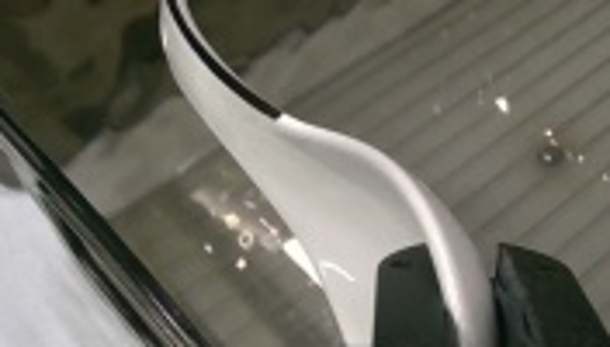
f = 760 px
Estimate the distance from the camera to the spot at x=181, y=213. Give it in inches. Answer: 9.0
How far is it from the spot at x=497, y=182 over to the spot at x=604, y=220 in inches? Answer: 1.3
depth of the spot at x=511, y=1
Give it in inches. Answer: 11.0
Distance of the spot at x=171, y=241 from camera < 5 inches? Answer: no
